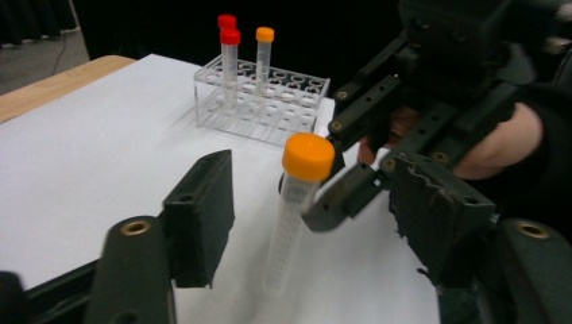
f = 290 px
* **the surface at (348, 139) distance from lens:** 6.7 in
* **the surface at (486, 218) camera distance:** 2.6 in
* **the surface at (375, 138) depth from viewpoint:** 7.3 in
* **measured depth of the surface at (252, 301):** 8.8 in
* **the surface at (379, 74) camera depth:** 7.1 in
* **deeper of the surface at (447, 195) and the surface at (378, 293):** The surface at (378, 293)
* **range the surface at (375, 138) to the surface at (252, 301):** 6.0 in
